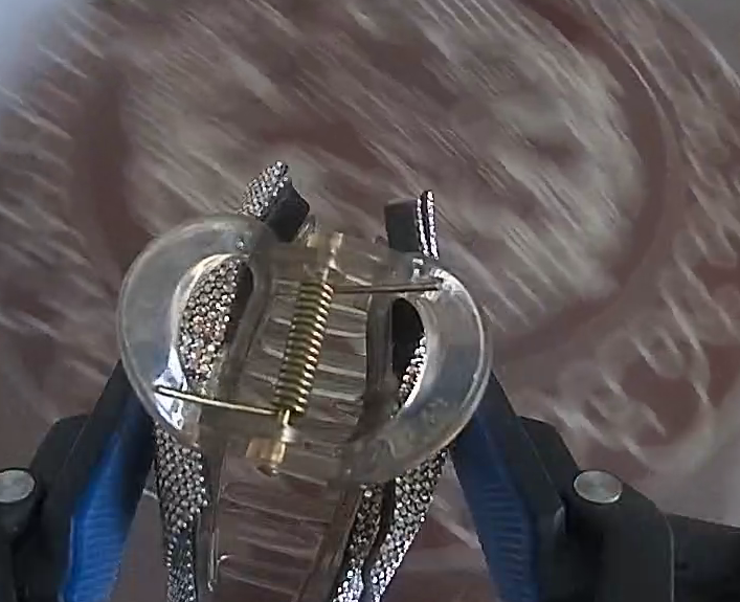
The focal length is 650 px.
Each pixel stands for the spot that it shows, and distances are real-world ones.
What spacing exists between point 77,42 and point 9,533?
289mm

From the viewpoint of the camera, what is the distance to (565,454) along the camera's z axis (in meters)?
0.088

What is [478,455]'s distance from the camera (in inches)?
3.69

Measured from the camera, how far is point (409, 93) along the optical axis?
26.1 centimetres

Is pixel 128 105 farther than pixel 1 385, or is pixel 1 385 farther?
pixel 128 105

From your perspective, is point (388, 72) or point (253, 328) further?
point (388, 72)

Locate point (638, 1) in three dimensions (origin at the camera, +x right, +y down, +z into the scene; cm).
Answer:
(14.5, -14.9, 29.0)

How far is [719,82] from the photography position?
265mm

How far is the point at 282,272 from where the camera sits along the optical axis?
0.303ft

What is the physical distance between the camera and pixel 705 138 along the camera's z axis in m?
0.251

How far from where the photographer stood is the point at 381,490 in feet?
0.320

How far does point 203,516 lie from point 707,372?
18.3 centimetres

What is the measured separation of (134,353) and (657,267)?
199 mm

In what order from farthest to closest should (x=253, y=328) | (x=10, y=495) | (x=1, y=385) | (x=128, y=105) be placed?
(x=128, y=105)
(x=1, y=385)
(x=253, y=328)
(x=10, y=495)

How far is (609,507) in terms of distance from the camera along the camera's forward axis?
3.02 inches

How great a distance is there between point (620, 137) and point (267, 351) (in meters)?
0.212

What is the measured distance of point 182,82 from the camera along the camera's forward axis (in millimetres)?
267

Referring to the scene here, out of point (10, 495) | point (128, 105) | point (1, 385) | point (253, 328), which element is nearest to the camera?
point (10, 495)

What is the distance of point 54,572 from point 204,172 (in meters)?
0.201

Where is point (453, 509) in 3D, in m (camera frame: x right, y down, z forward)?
(0.026, 0.064, 0.191)

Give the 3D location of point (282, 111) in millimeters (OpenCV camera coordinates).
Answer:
(-36, -78, 258)

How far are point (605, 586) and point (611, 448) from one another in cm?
14.4
